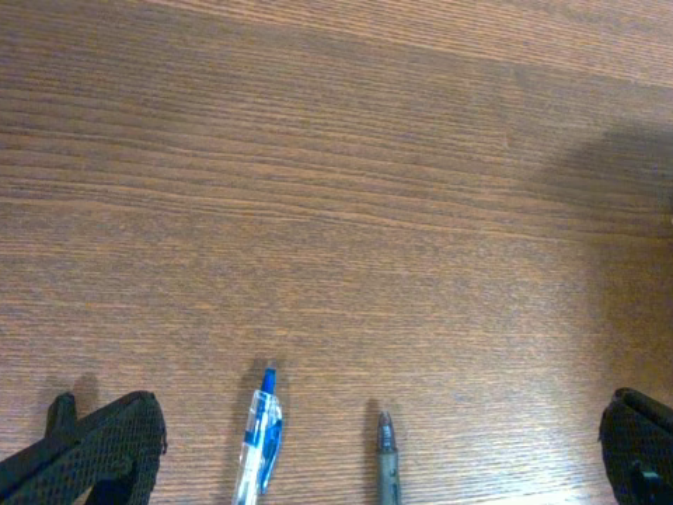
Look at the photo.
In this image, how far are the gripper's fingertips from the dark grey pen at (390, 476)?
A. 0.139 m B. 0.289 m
A
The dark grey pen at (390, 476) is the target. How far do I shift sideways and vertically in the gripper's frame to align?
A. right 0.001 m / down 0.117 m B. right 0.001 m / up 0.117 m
A
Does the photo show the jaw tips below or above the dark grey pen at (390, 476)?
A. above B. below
A
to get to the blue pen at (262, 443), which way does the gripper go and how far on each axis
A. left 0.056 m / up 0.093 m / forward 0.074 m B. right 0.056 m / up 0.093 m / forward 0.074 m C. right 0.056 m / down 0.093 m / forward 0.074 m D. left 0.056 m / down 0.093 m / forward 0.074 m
D
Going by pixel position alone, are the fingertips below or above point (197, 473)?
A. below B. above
B
